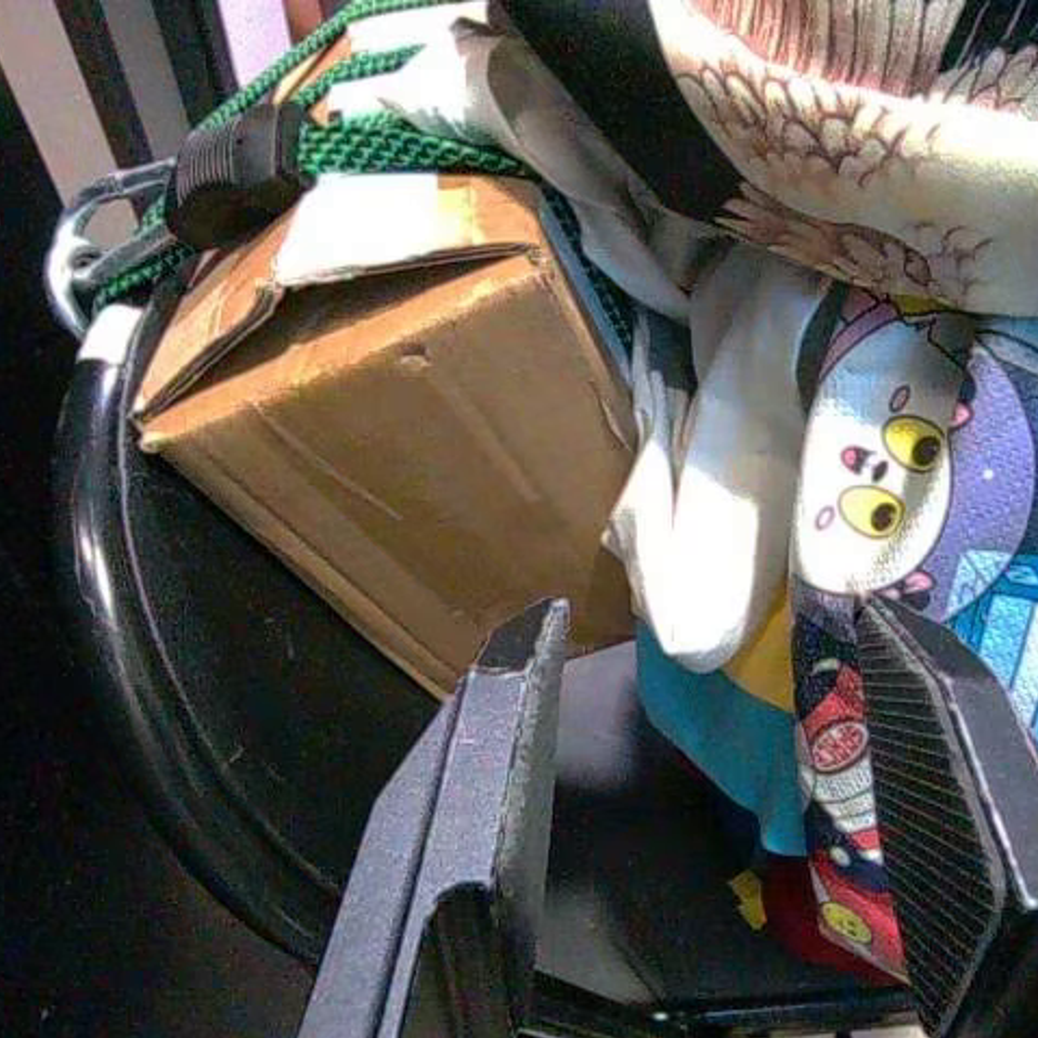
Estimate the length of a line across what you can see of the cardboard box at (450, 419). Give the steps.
Actual size ≈ 10.4 cm
Edge pixels: (236, 517), (607, 348)
Size in pixels = sqrt((607 - 236)^2 + (517 - 348)^2) = 408 px
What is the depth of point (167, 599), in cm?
20.7
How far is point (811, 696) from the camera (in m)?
0.195
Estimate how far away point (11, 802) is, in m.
0.247
